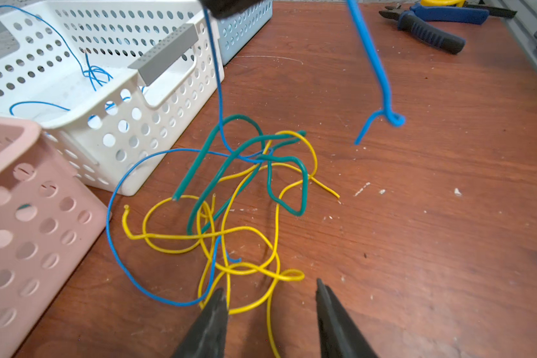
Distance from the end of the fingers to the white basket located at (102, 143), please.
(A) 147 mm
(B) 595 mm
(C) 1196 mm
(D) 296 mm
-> A
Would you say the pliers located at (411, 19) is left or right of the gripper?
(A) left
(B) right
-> B
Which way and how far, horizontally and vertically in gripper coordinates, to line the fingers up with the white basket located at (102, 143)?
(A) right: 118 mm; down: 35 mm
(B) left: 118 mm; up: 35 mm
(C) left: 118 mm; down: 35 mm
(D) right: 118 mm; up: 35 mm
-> B
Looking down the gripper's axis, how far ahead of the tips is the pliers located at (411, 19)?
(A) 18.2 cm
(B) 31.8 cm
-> B
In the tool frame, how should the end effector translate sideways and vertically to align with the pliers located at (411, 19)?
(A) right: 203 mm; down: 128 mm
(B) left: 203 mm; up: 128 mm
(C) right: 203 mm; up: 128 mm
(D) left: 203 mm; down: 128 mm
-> C
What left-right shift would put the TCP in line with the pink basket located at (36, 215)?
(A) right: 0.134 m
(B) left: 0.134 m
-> B
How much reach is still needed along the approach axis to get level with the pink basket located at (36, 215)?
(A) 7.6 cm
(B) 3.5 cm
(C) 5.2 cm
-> B
